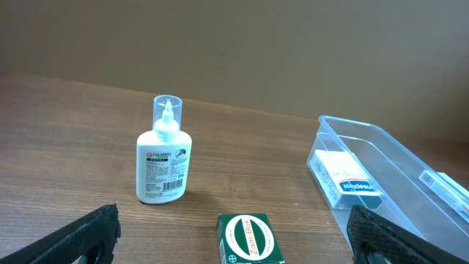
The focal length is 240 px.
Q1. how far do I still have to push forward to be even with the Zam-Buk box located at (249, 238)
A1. ~4.5 in

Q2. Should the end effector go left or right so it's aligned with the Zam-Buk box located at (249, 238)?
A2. right

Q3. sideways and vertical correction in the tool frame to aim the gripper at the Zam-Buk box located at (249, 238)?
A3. right by 0.7 in, down by 5.9 in

